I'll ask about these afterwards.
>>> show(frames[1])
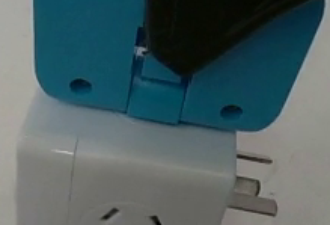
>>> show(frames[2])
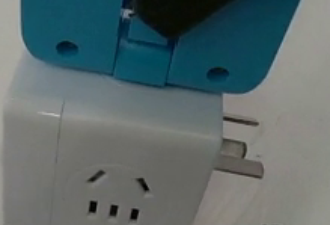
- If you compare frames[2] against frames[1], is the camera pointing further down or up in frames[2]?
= down
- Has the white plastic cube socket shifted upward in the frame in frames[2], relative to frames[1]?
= yes
